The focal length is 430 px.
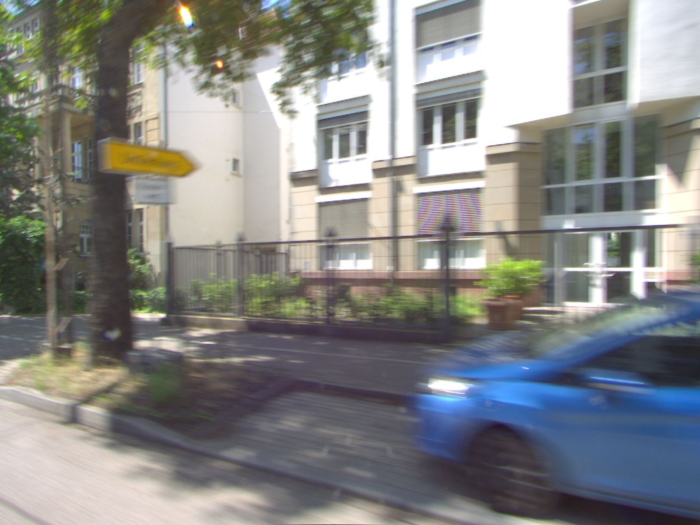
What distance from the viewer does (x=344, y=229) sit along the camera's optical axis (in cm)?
1554

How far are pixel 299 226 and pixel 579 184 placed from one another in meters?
9.31

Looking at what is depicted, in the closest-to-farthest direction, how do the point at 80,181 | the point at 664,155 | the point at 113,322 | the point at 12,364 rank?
the point at 113,322, the point at 12,364, the point at 664,155, the point at 80,181

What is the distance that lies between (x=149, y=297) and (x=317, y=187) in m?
7.94

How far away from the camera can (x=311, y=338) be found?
871cm

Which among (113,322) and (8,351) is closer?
(113,322)

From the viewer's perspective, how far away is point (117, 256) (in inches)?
226

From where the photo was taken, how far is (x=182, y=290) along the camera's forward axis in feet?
36.4

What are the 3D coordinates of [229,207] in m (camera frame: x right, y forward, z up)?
(-6.87, 24.03, 3.00)

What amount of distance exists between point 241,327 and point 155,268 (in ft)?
39.7

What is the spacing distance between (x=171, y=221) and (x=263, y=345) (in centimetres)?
1465

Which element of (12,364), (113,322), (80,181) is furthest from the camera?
(80,181)

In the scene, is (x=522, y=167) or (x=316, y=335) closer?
(x=316, y=335)

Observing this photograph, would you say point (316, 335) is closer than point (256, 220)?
Yes

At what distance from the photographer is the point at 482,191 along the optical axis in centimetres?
1354

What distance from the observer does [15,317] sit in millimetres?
13103

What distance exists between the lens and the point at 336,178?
15.9m

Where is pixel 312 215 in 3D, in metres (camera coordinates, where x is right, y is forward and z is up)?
(-1.44, 16.12, 1.68)

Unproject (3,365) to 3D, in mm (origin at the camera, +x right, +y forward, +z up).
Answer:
(-5779, 6850, -1647)

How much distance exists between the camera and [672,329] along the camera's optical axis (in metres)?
2.63

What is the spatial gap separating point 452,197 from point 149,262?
13.9m

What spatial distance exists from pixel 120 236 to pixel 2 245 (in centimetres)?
1131

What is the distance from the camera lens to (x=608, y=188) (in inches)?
613
